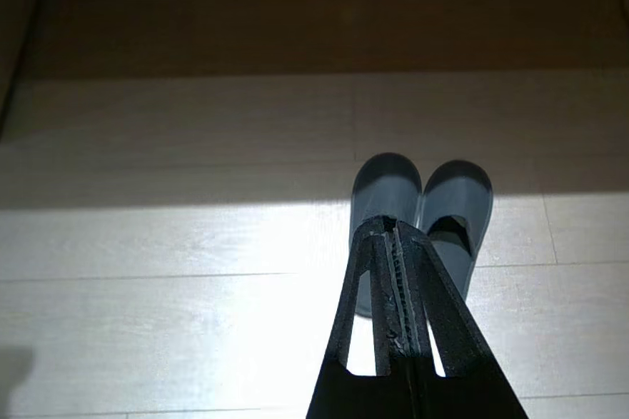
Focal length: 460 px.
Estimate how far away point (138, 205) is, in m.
0.749
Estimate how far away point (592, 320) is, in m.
0.684
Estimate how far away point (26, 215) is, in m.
0.740
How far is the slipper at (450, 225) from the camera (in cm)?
71.5
